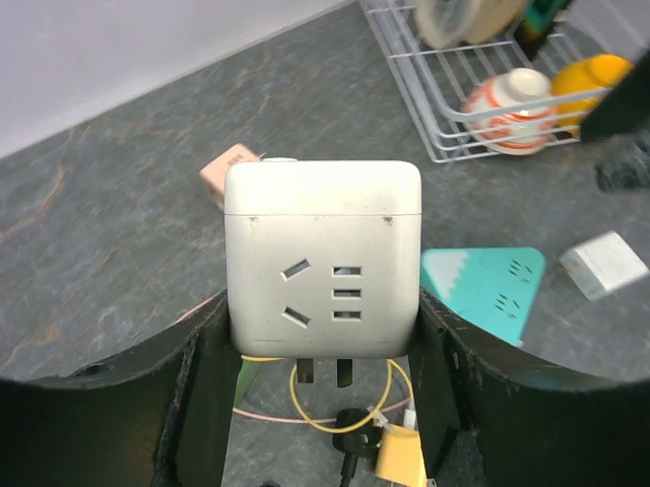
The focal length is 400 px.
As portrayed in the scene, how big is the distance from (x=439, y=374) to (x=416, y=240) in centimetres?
3.7

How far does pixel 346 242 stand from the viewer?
111mm

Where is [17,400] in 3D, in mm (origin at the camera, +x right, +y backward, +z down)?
(-34, -43, 17)

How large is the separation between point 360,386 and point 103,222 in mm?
344

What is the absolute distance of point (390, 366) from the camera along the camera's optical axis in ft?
1.243

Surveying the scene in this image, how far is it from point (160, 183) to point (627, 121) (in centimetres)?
46.0

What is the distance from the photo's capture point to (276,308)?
114 mm

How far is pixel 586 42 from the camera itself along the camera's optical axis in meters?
0.622

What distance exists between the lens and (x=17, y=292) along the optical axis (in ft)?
1.378

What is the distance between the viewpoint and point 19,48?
17.92 inches

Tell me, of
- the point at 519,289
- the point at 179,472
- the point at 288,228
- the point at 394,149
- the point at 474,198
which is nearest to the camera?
the point at 179,472

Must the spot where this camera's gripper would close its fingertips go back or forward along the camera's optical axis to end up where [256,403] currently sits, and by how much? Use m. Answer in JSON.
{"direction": "forward", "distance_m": 0.219}

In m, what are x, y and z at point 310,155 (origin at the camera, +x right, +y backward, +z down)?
(-0.026, -0.506, -0.113)

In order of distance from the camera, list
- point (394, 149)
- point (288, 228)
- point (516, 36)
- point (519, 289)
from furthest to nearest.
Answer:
1. point (516, 36)
2. point (394, 149)
3. point (519, 289)
4. point (288, 228)

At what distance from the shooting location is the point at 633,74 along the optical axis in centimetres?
21.4

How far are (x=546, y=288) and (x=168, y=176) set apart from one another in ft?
1.501

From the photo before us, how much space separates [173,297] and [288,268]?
0.345 meters

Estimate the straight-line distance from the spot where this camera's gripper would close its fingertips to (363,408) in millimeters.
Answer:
256

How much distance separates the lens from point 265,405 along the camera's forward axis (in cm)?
36.8

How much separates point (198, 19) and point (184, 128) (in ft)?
0.544

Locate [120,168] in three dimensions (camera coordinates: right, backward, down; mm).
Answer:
(-265, -497, -96)

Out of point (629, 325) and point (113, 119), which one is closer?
point (629, 325)

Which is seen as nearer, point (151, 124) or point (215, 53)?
point (151, 124)

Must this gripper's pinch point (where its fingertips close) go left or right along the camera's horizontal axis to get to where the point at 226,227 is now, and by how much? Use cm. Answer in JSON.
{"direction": "left", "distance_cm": 2.8}

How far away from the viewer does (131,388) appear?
0.063 metres

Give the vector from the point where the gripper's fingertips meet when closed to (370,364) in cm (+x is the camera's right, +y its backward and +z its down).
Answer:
(4.0, -23.6, 9.7)
